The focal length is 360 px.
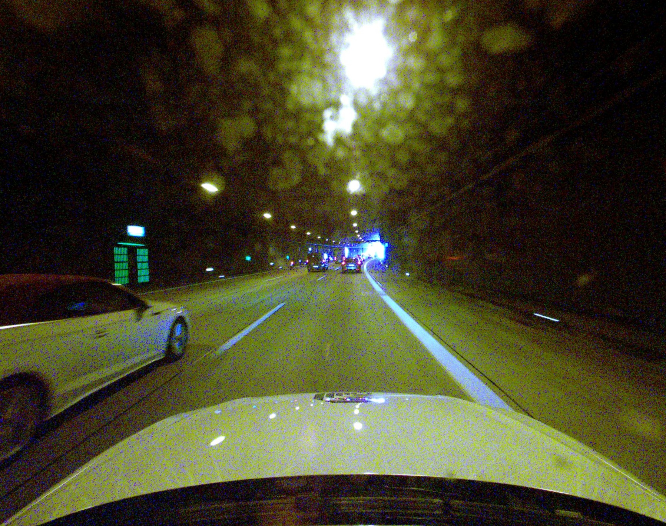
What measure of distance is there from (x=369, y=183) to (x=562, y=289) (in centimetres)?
1089

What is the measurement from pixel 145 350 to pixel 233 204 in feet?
60.9

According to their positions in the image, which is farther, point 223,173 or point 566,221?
point 223,173

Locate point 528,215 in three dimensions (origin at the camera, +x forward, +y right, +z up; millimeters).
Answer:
(10038, 5522, 1339)

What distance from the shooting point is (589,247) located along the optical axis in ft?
24.8

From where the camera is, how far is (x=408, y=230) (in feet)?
103

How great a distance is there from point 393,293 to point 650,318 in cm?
917

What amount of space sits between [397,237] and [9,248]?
3435cm

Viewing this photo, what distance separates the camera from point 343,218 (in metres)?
34.0

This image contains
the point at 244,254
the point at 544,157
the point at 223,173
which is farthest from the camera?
the point at 244,254

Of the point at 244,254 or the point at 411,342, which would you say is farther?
the point at 244,254

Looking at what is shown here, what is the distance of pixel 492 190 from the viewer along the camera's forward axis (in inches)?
432

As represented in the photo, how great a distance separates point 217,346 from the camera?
6.27 metres

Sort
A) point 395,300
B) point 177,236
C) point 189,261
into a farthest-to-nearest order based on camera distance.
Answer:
point 189,261 → point 177,236 → point 395,300

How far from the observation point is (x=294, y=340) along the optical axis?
21.6 ft

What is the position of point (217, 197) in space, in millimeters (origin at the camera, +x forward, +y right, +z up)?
(19779, -6350, 3537)

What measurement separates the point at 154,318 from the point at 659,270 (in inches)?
312

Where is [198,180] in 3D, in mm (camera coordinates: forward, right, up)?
(15410, -5754, 3476)

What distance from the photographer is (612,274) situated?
6912mm

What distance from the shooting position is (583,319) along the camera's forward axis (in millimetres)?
7278

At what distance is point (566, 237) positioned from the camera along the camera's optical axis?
829 cm

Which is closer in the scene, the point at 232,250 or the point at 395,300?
the point at 395,300

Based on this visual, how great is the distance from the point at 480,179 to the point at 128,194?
611 inches
